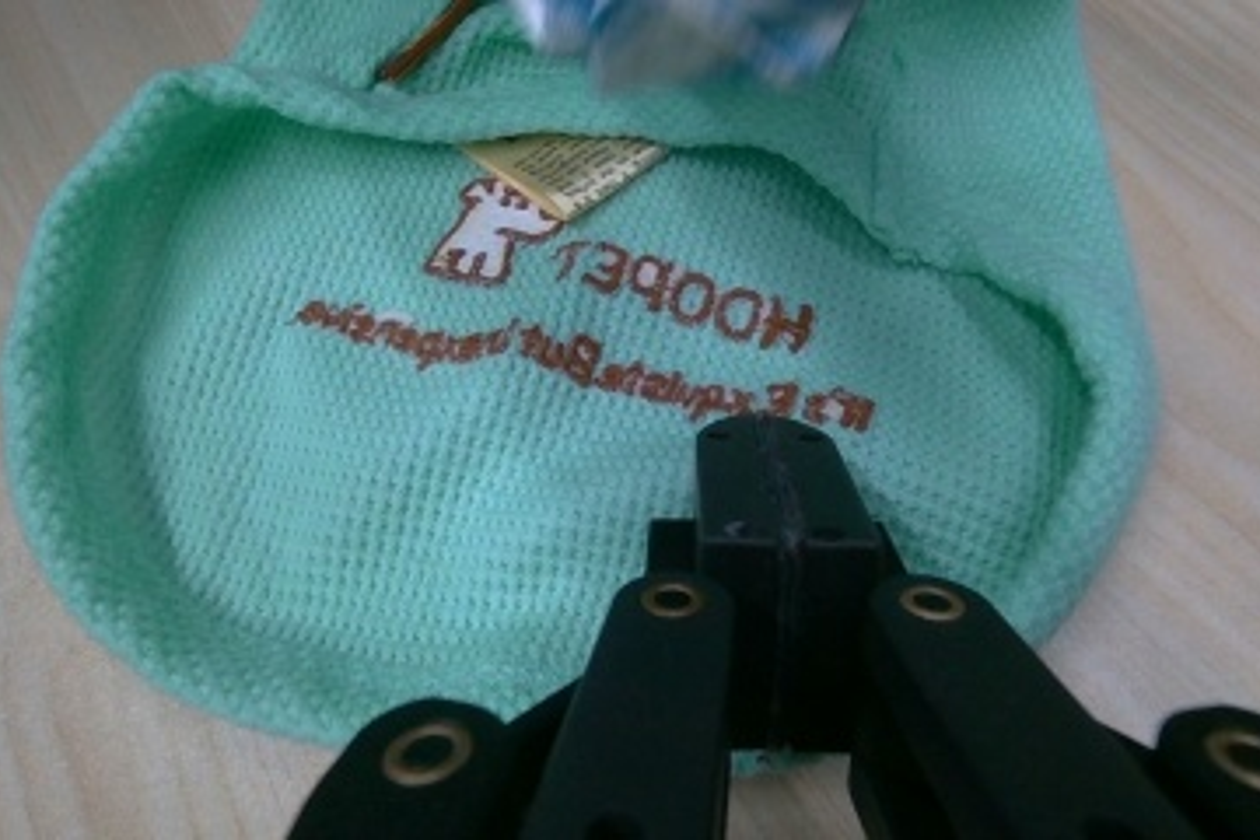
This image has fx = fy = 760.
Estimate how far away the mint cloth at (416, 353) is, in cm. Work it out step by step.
Physical size ~ 16.6 cm
Opposite edges: (4, 414), (1122, 251)
Size in pixels = sqrt((1122 - 4)**2 + (414 - 251)**2) = 1130 px
Distance = focal length * physical size / size in pixels = 760 * 16.6 / 1130 = 11.2 cm
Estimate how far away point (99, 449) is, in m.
0.099
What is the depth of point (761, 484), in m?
0.080
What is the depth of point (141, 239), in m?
0.117
